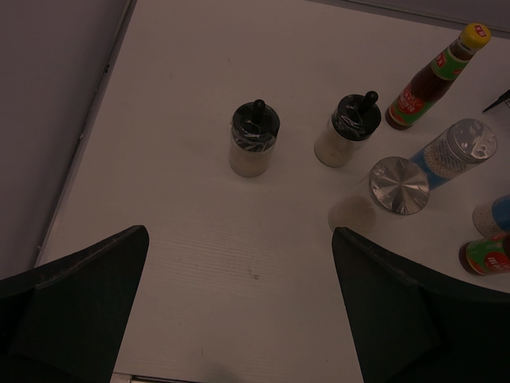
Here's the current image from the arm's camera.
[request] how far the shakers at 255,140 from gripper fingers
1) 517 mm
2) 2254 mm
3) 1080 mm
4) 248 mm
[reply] 4) 248 mm
